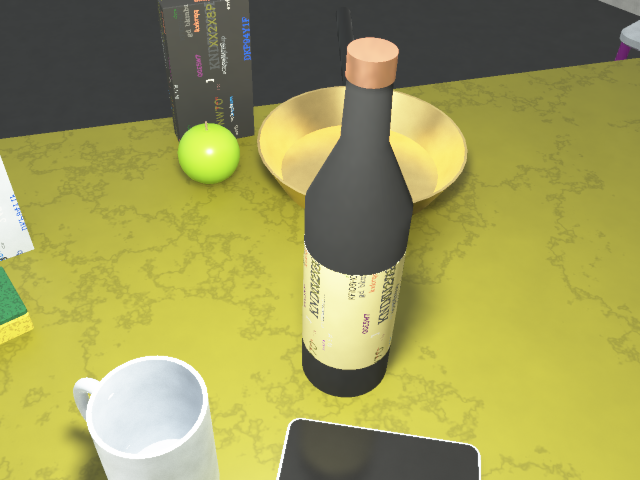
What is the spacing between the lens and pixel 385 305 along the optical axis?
50.0 cm

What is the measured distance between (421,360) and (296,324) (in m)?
0.119

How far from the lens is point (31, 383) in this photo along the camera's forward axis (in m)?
0.570

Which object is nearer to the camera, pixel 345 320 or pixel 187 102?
pixel 345 320

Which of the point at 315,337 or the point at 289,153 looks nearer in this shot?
the point at 315,337

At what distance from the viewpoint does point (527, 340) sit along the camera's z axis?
620 mm

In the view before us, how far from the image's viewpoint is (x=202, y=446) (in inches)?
17.33

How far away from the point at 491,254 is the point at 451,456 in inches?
9.76

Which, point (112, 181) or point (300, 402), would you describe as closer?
point (300, 402)

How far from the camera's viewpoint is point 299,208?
29.36 inches

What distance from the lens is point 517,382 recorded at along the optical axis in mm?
585

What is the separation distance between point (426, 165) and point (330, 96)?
154 millimetres

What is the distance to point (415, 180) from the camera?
782 millimetres

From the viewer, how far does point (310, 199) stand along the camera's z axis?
458 millimetres

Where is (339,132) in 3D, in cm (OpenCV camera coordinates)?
(2.5, -13.6, 84.9)

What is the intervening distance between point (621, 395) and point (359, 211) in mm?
315

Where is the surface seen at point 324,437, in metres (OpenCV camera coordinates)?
(0.004, 0.157, 0.532)
